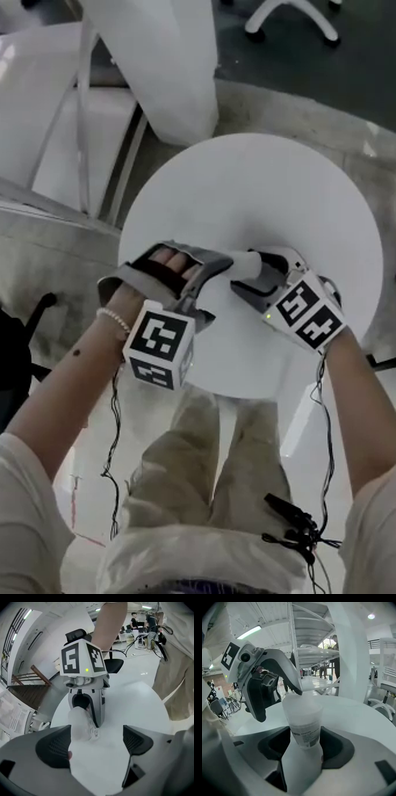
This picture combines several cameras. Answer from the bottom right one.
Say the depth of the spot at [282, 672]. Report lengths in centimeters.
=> About 8.5 cm from the camera.
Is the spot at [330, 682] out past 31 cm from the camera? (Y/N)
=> Y
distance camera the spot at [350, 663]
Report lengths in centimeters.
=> Roughly 32.2 cm from the viewpoint.
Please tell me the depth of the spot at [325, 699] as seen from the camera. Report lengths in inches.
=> Close to 9.4 in.
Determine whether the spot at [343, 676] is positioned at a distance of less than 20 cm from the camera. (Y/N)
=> N
